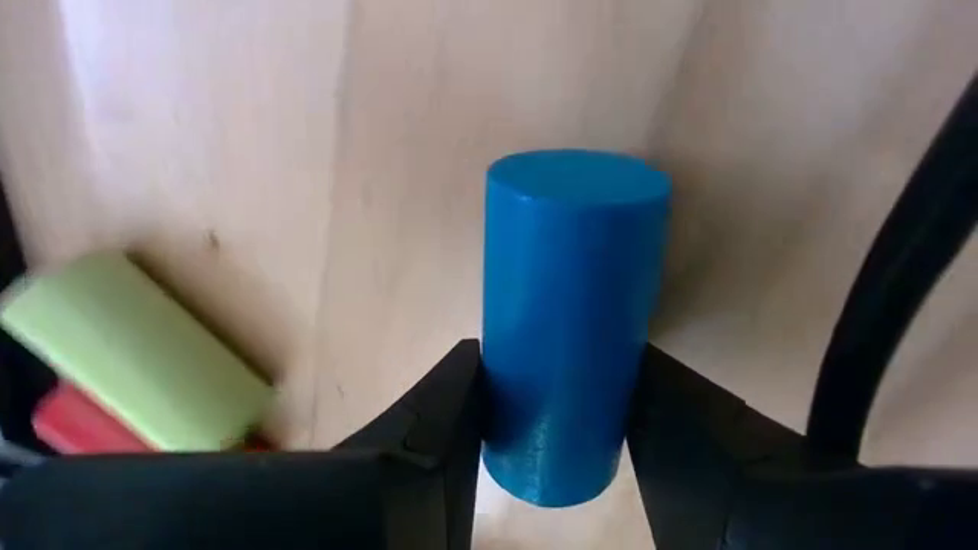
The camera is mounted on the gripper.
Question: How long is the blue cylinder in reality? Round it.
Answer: I'd say 7 centimetres.

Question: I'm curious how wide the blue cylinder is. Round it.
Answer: Roughly 3 centimetres.

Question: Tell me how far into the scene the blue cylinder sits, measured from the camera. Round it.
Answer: I'd estimate 7 centimetres.

